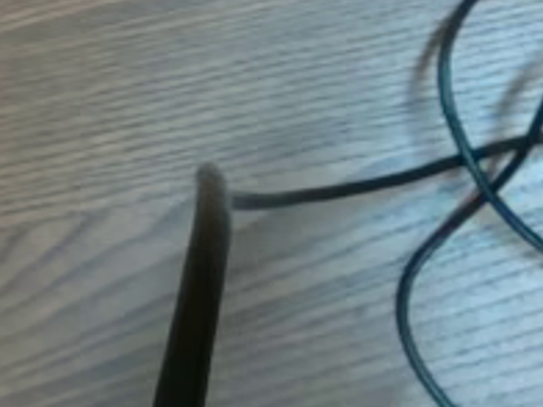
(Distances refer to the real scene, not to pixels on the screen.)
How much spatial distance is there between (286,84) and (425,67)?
58 millimetres

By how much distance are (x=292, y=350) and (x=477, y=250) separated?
0.287 ft

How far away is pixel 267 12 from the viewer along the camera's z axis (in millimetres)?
397

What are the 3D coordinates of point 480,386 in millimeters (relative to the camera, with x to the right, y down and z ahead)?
(85, 75, 380)

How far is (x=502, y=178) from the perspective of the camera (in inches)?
15.00

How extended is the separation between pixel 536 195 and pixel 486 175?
2.1 centimetres

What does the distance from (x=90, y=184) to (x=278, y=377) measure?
0.390 ft

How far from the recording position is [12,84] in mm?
404

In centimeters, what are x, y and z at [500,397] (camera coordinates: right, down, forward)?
(9.2, 8.0, 37.9)

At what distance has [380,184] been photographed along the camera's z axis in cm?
38.8

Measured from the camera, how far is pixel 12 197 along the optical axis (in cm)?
40.1

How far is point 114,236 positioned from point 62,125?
56 millimetres

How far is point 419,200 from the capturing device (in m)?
0.39

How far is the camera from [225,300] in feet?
1.28

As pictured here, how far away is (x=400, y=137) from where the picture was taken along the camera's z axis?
389 mm

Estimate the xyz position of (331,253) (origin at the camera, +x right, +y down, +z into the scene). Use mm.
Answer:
(24, 21, 388)

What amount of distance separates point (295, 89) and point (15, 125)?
5.03 inches

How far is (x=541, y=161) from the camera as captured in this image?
0.38m
